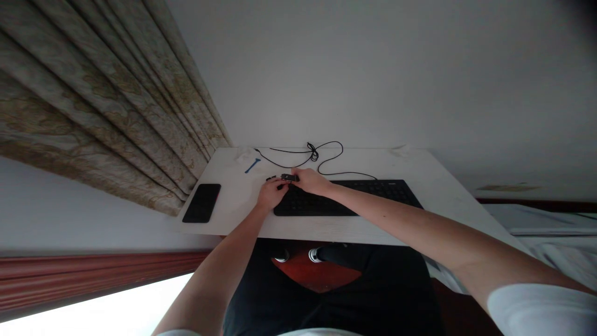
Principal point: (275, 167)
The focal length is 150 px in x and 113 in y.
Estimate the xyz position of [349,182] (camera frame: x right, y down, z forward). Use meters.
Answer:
(0.239, 0.065, 0.470)

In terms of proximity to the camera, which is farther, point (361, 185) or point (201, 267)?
point (361, 185)

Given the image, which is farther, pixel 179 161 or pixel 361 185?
pixel 361 185

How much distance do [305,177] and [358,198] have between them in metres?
0.132

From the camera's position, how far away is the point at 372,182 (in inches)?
18.01

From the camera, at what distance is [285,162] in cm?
56.8

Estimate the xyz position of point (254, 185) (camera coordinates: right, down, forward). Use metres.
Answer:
(-0.074, 0.081, 0.507)

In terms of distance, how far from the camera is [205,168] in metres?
0.567

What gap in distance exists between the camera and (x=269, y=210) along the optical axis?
39.5 cm

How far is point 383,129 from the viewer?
2.056 feet

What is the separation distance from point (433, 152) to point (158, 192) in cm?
105.2

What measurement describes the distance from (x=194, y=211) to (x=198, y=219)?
3.3cm

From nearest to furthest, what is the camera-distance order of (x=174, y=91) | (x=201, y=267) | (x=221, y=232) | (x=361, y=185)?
(x=201, y=267) → (x=174, y=91) → (x=221, y=232) → (x=361, y=185)

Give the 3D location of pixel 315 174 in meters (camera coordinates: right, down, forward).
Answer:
(0.102, 0.022, 0.374)

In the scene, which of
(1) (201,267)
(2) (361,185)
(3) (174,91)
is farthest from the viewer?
(2) (361,185)

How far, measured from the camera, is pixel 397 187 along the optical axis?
447mm

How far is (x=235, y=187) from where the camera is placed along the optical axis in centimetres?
50.1

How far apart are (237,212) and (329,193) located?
28.0 cm

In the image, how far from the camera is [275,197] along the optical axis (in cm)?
40.8

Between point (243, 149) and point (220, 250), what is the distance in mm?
459

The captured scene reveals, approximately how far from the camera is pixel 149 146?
0.949 ft

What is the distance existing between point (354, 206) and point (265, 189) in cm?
22.8
